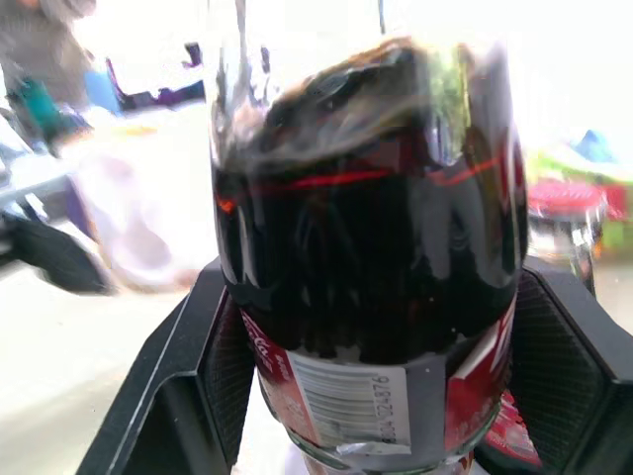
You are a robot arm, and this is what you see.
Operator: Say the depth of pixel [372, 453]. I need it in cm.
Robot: 6.6 cm.
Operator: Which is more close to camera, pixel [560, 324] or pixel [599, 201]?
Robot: Pixel [560, 324].
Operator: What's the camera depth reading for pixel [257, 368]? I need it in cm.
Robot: 7.0 cm.
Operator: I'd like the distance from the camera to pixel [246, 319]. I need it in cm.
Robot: 6.3 cm.
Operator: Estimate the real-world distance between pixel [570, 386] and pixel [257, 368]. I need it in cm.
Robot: 5.1 cm.
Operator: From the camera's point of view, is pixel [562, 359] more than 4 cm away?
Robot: Yes.
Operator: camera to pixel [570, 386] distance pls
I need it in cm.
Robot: 6.1 cm.
